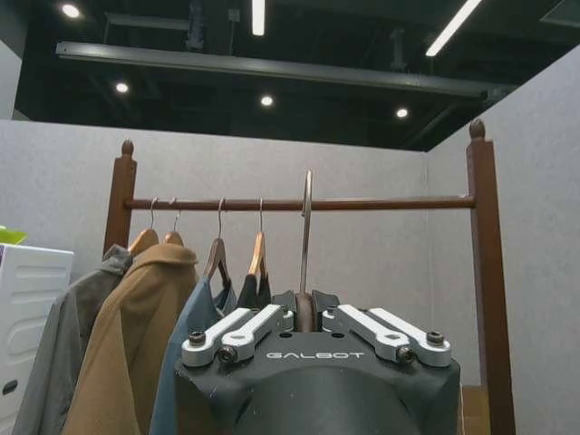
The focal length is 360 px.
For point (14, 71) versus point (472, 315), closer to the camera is point (472, 315).
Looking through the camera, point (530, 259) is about 1.18 m away.
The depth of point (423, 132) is 5.37 m.
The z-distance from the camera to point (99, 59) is 3.83 m.
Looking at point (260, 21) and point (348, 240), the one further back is point (260, 21).
